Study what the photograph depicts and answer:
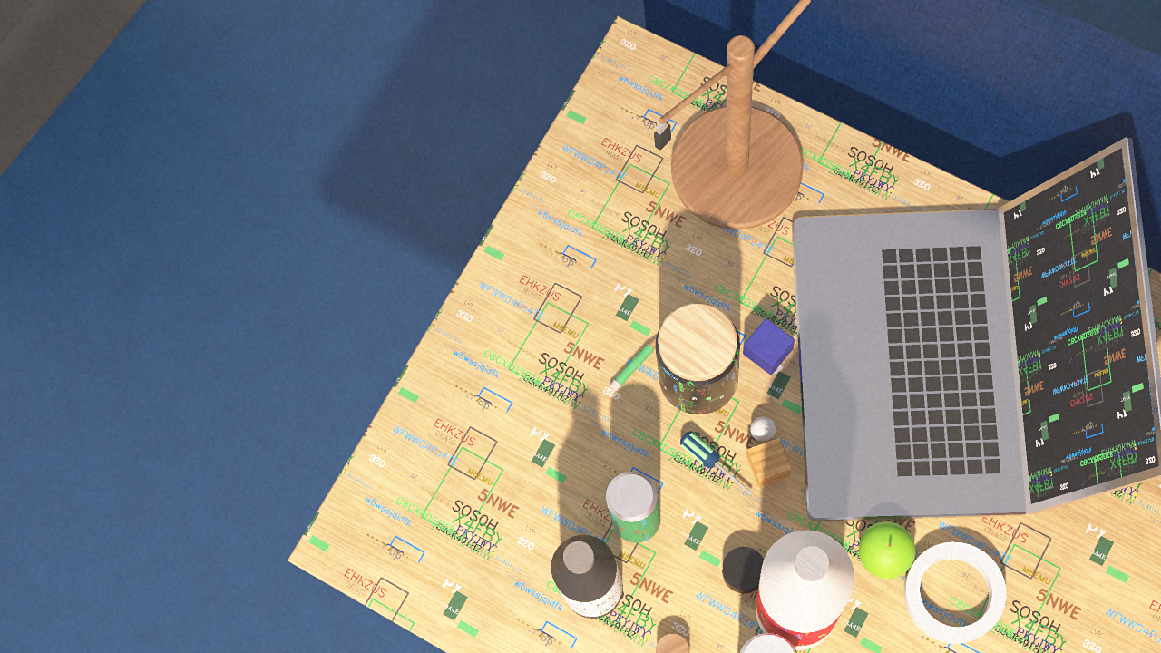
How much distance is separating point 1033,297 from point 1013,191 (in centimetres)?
28.5

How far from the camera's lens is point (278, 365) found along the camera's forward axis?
294.4 cm

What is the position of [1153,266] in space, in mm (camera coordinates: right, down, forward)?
(706, -74, 2087)

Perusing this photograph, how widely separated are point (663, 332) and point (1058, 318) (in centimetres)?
42.7

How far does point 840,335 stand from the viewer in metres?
1.904

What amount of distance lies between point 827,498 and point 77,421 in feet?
5.185

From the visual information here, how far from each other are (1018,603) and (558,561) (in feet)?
1.668

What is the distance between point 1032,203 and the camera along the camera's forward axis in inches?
73.86

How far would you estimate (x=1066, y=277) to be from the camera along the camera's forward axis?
1809mm

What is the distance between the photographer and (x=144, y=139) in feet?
10.145

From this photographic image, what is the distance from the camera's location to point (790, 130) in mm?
1983

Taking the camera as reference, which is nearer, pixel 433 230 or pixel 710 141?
pixel 710 141

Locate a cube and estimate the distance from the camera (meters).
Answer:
[768, 346], 1.877 meters

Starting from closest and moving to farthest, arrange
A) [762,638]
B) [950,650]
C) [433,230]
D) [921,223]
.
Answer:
[762,638] → [950,650] → [921,223] → [433,230]

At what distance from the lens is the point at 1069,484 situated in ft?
5.802

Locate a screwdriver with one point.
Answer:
[705, 454]

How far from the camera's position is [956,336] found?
1894 mm

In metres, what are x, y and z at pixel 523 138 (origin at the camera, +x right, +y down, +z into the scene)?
(-0.102, -0.337, 3.036)

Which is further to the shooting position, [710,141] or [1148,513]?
[710,141]
